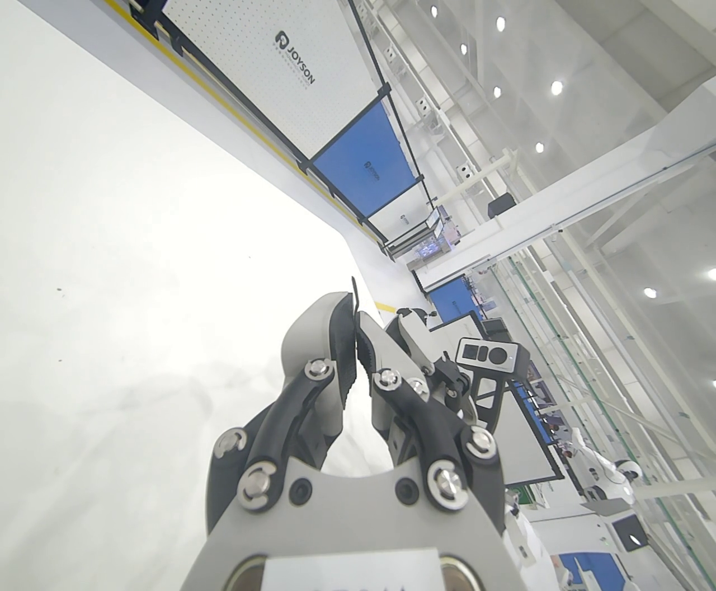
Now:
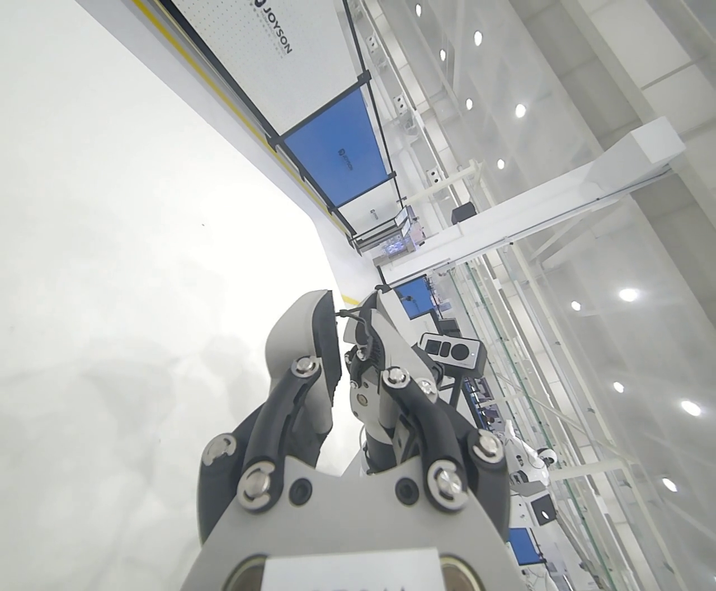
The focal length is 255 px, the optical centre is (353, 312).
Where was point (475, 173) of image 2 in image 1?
[510, 161]
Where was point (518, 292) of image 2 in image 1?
[574, 284]
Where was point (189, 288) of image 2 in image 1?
[238, 315]
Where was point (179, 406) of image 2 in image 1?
[236, 419]
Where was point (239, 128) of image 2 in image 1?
[272, 159]
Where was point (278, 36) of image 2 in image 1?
[301, 70]
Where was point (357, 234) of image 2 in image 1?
[388, 241]
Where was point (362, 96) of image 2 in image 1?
[383, 107]
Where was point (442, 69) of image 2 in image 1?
[464, 63]
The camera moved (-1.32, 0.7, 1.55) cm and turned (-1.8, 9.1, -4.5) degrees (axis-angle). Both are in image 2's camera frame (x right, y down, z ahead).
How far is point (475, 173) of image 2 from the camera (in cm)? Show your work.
Match in image 1: (510, 161)
Lens distortion: small
With the camera's turn undone = (510, 161) rotated by (1.8, -9.1, 4.5) degrees = (471, 174)
Shift in x = 471 − 475 = -4 px, too small to triangulate
Depth ≈ 406.2 cm
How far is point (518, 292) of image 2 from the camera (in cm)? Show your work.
Match in image 1: (574, 284)
Lens distortion: small
With the camera's turn undone = (574, 284) rotated by (1.8, -9.1, 4.5) degrees = (513, 294)
Shift in x = 513 − 518 = -5 px, too small to triangulate
Depth ≈ 426.2 cm
